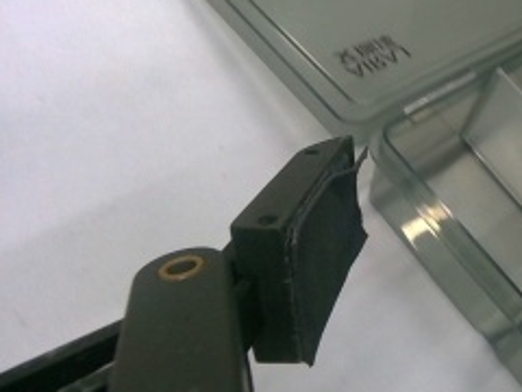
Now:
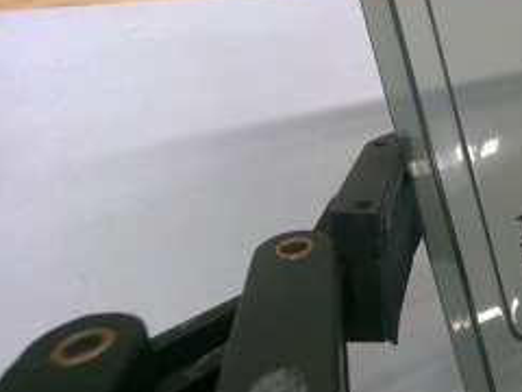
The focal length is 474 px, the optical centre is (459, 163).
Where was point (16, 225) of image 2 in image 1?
out of view
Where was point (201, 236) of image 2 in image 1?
[126, 69]
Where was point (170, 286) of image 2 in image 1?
[111, 101]
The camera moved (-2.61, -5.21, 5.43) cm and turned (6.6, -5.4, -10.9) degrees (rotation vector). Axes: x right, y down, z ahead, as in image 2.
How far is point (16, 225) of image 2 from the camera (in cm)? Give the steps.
Same point in image 1: out of view, so can't triangulate
Depth ≈ 11.1 cm
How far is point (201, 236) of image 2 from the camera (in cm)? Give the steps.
Same point in image 1: (126, 69)
Lens distortion: small
Corrected for the turn = (126, 69) rotated by (-6.6, 5.4, 10.9) degrees = (211, 76)
Shift in y = 76 - 236 = -160 px
Pixels from centre = 76 - 163 = -87 px
Depth = (focal length × move down - pixels from centre × move ahead) / shift = (474 × (-5.21) - (-87) × 5.43) / (-160) = (-2469.54 - (-472.41)) / (-160) = -1997.13 / (-160) = 12.5 cm
